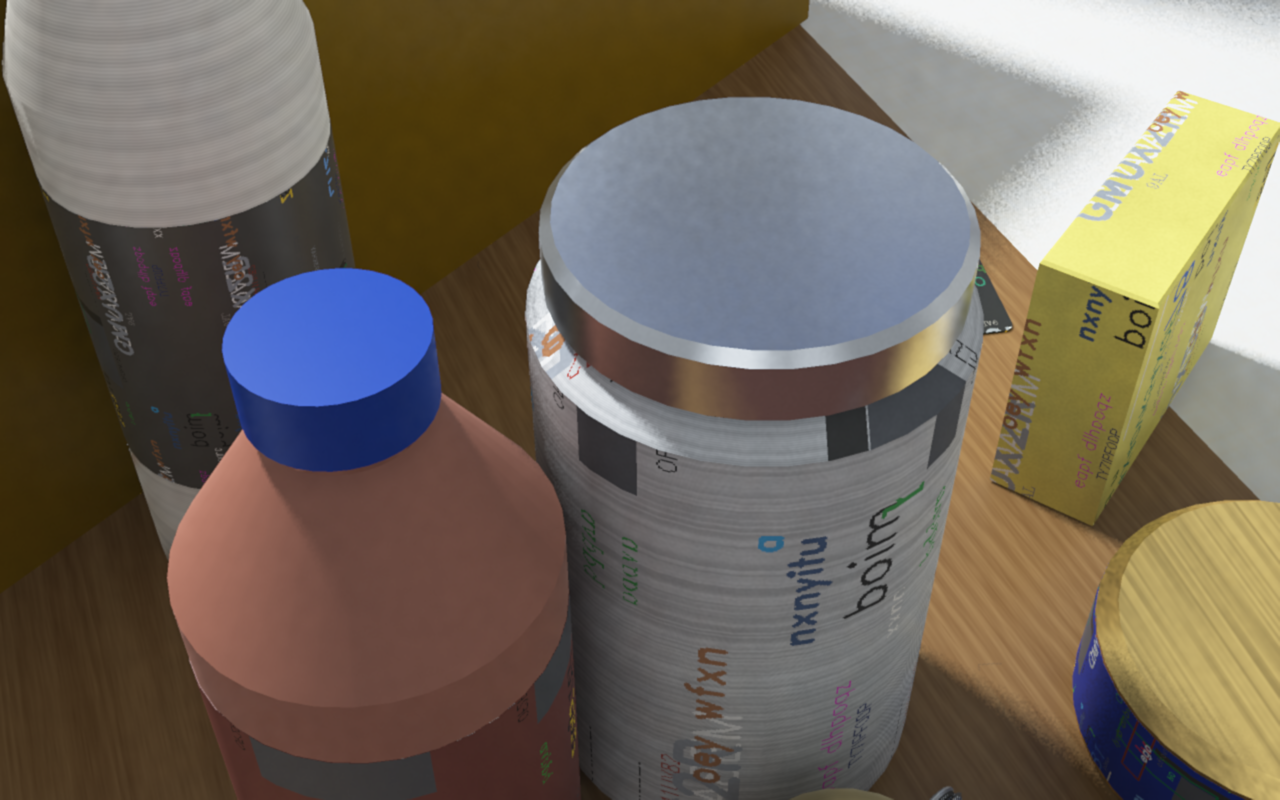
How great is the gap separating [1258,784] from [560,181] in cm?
18.0

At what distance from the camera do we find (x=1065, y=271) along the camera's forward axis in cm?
34.8

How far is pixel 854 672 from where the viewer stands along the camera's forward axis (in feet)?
0.942

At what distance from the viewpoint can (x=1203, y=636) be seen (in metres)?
0.321

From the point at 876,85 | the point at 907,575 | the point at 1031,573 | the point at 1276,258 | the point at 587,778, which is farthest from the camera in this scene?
the point at 876,85

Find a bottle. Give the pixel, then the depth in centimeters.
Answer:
(373,568), 22.3 centimeters

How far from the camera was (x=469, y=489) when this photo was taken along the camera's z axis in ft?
0.759

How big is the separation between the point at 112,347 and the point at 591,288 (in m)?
0.133

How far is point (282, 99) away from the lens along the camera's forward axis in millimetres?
291

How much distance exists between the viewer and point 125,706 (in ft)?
1.152

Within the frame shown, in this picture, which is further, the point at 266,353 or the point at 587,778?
the point at 587,778

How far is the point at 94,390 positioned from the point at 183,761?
0.094m

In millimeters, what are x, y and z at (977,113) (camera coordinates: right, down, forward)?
(118, -100, 531)

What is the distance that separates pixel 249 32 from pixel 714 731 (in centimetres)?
15.9

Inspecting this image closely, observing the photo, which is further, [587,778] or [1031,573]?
[1031,573]

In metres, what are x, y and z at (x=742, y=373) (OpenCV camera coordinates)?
(0.016, -0.004, 0.231)

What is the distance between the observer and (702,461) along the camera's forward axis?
241 mm

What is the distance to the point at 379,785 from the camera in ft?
0.790
